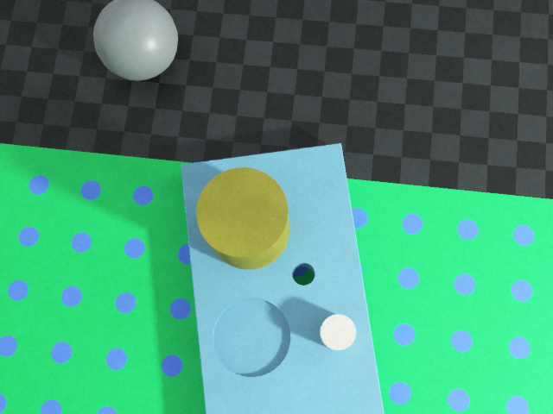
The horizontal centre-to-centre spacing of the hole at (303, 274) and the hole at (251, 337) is 52 millimeters.
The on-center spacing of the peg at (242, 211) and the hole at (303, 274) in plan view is 46 millimeters.
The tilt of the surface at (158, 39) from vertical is 39 deg.
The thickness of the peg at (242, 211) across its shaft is 53 millimeters.
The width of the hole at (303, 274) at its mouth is 15 millimeters.
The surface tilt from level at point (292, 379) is 0 deg.
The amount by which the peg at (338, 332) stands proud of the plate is 16 millimeters.
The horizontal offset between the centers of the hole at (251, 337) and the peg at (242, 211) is 69 millimeters.
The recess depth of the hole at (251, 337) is 3 millimeters.
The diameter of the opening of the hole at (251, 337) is 49 millimeters.
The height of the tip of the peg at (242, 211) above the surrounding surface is 55 millimeters.
